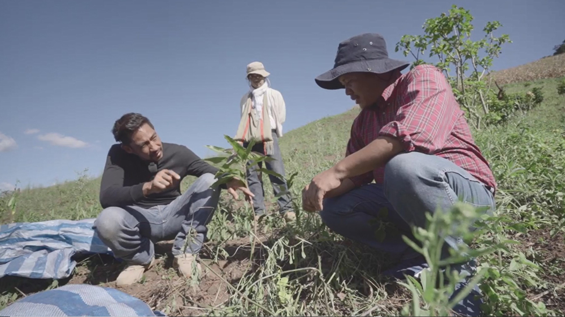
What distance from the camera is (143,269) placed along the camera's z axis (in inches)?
76.2

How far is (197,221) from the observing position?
1900 mm

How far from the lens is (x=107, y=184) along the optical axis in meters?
1.96

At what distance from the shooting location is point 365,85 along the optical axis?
147 centimetres

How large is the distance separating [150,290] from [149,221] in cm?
49

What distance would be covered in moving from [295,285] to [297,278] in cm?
7

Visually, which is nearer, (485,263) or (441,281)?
(441,281)

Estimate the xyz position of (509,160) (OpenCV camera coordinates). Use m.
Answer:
(1.74, 0.02, 2.38)

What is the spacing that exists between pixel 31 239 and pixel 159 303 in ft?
4.37

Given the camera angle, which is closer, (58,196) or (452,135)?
(452,135)

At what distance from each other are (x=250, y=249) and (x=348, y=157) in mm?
960

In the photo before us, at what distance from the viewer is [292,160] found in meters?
6.17

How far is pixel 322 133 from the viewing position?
9500 millimetres

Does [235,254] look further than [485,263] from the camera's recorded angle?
Yes

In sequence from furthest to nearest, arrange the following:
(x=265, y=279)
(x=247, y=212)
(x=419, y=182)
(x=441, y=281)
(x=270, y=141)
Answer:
1. (x=270, y=141)
2. (x=247, y=212)
3. (x=265, y=279)
4. (x=419, y=182)
5. (x=441, y=281)

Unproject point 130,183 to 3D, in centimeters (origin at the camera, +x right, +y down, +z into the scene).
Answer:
(-103, 17, 211)

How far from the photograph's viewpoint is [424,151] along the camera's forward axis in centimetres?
121

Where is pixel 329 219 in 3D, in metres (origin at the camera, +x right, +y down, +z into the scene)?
(0.24, 0.32, 1.62)

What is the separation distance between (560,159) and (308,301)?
2.05m

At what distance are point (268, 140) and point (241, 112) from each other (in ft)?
1.63

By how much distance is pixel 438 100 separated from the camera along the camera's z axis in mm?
1245

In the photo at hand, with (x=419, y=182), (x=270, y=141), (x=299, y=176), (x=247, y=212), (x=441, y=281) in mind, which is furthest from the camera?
(x=299, y=176)

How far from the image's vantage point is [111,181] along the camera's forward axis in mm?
1977
